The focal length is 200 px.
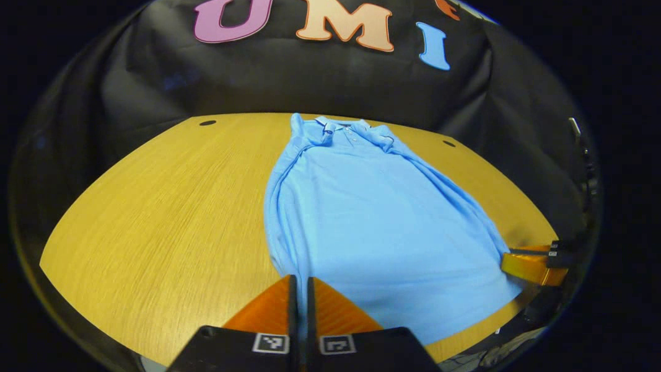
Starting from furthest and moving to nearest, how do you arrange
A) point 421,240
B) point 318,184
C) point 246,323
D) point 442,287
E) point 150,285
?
point 318,184, point 421,240, point 442,287, point 150,285, point 246,323

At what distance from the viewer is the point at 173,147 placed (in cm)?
32.5

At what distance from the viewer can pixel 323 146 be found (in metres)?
0.377

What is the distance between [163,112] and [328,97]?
1.988 ft

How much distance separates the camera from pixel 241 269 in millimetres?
141

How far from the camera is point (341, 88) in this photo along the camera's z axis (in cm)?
60.6

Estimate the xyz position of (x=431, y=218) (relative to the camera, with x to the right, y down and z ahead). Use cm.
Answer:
(13.4, 4.5, 23.3)

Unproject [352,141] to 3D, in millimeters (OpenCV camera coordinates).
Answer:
(49, -111, 426)

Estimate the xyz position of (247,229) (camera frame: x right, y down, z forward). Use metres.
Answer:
(-0.083, 0.049, 0.182)

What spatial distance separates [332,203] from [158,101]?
75.4 cm

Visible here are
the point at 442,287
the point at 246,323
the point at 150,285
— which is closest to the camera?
the point at 246,323

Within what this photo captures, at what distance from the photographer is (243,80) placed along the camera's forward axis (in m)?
0.522

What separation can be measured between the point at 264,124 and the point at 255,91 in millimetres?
190

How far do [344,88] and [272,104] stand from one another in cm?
25.3

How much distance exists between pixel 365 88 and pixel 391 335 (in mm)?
731

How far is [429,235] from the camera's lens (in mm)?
206

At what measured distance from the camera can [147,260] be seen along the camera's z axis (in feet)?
0.374

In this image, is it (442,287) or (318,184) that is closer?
(442,287)

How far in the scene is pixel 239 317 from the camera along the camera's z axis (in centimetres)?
7.3

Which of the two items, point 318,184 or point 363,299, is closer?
point 363,299

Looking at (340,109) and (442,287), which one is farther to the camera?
(340,109)

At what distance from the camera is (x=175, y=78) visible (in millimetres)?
430

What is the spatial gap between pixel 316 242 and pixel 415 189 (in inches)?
7.54
